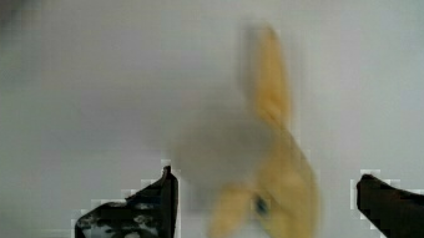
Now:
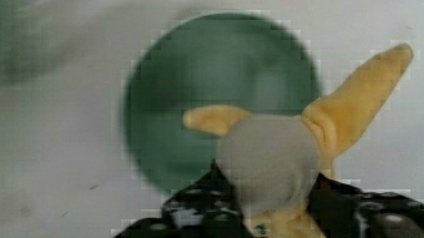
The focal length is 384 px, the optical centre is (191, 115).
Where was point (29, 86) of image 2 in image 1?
out of view
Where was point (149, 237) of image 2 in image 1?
on the gripper
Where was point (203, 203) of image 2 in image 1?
on the gripper
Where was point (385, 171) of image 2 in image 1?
out of view
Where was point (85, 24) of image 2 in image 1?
out of view
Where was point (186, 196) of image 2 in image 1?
on the gripper
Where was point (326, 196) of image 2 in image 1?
on the gripper
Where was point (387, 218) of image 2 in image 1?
on the gripper
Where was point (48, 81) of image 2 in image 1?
out of view
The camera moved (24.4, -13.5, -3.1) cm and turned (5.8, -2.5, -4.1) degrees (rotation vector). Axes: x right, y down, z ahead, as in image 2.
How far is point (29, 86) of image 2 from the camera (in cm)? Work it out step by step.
In image 1: out of view, so can't triangulate
Estimated depth ≈ 30.7 cm
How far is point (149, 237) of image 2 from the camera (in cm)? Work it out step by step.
In image 1: it moves with the camera, so can't triangulate
Estimated depth ≈ 10.1 cm
